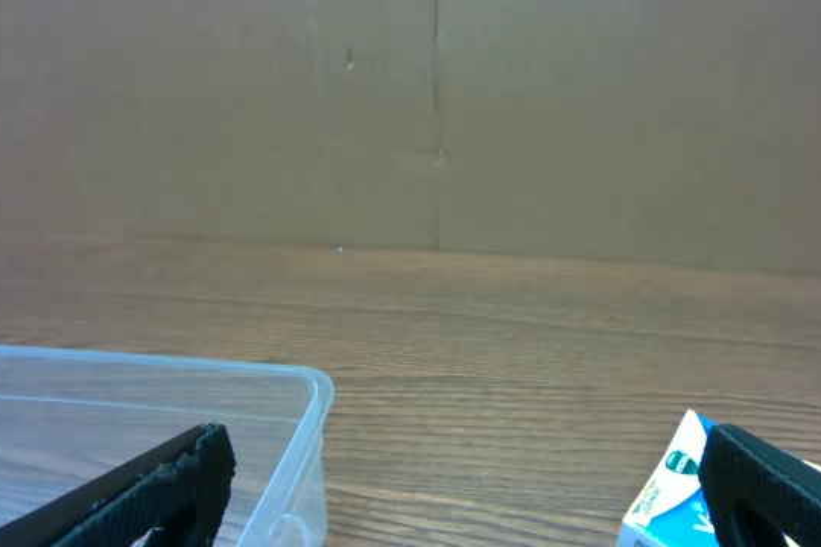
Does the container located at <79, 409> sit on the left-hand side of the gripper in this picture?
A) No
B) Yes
B)
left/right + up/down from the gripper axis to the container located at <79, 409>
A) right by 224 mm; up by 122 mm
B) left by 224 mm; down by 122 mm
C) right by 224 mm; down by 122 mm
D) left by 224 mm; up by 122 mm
B)
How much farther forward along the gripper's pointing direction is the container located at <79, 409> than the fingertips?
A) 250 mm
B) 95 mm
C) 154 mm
C)
